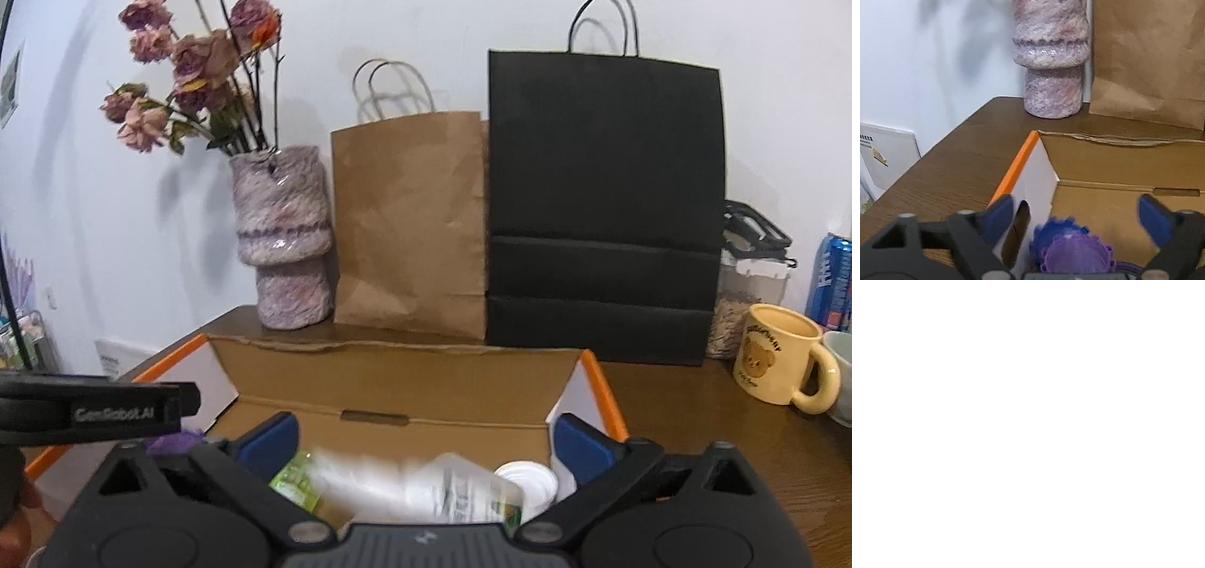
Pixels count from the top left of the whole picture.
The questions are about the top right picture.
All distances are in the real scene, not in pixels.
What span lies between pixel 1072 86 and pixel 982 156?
198 millimetres

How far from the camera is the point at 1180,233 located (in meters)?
0.078

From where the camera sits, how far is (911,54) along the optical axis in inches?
27.05

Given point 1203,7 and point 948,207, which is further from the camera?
point 1203,7

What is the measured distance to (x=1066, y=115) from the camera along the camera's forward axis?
0.480 metres

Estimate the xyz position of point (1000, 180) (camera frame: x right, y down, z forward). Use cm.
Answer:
(-4.2, 5.0, 34.3)

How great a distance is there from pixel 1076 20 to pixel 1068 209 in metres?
0.290

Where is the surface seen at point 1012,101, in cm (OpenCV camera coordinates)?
(-4.5, -8.2, 57.7)

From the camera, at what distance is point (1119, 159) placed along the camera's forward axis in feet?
0.938

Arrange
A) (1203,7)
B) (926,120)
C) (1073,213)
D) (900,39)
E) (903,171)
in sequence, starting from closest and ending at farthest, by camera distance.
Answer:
(1073,213) < (1203,7) < (900,39) < (926,120) < (903,171)

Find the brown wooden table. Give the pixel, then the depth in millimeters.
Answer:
(962, 144), 430 millimeters

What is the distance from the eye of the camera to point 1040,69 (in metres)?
0.430

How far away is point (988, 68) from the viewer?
2.027ft

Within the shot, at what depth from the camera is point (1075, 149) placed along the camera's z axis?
29.3 cm

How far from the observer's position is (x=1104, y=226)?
0.258 metres

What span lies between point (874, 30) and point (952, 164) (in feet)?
2.061

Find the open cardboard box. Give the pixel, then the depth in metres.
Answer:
(1152, 159), 0.274 metres

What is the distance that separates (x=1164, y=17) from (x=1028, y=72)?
251mm

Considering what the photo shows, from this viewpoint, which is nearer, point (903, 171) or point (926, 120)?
point (926, 120)
